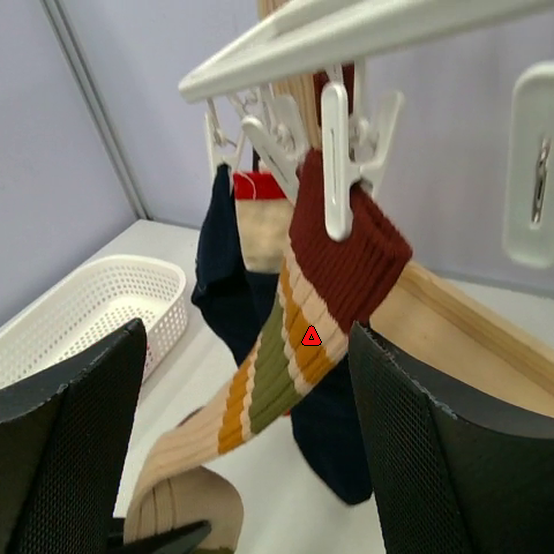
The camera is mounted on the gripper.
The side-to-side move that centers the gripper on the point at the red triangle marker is 2.5cm right.
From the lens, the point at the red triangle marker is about 18.2cm away.
